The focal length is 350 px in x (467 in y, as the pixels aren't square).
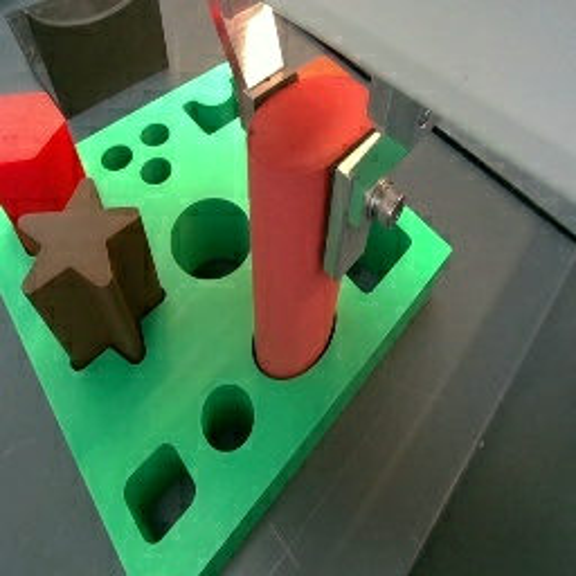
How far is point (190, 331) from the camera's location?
19.8 cm

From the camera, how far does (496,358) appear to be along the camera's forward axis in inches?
10.21

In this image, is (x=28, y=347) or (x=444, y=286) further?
(x=444, y=286)

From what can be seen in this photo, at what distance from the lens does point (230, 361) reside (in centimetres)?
19.3

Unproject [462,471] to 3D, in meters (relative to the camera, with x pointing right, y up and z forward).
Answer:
(0.115, -0.087, 0.223)

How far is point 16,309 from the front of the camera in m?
0.20

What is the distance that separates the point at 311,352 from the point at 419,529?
109 millimetres

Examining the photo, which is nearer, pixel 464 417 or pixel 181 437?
pixel 181 437

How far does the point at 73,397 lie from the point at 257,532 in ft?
0.38

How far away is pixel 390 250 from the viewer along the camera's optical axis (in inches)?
10.16

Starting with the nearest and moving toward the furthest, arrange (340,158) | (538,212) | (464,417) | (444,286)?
1. (340,158)
2. (464,417)
3. (444,286)
4. (538,212)

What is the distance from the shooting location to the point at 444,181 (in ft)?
1.11

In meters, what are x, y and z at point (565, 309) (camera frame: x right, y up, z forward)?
(0.230, -0.011, 0.282)

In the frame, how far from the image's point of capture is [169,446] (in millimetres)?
175

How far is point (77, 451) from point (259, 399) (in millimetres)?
89

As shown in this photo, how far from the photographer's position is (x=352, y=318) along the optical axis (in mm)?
209

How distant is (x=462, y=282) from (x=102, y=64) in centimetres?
36.0

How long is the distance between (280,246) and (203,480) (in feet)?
0.30

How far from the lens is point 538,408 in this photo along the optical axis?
0.755 ft

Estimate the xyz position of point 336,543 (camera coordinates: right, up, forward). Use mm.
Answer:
(32, -109, 201)

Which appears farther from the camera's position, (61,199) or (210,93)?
(210,93)

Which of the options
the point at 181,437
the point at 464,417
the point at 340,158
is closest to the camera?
the point at 340,158

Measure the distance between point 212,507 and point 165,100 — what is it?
0.24 m
